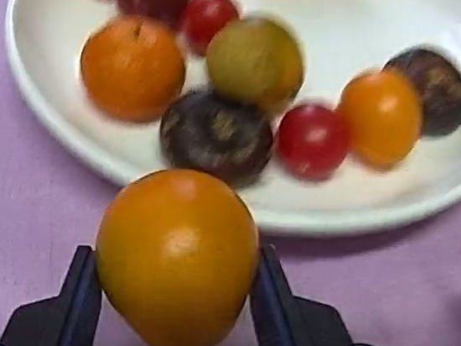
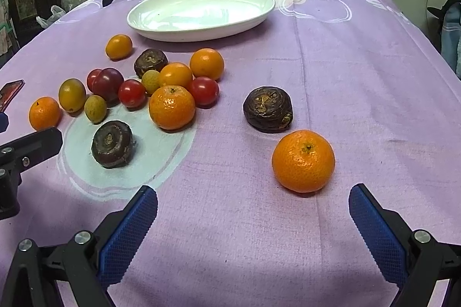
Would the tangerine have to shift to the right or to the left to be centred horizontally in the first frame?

Right.

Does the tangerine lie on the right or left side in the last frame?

Right.

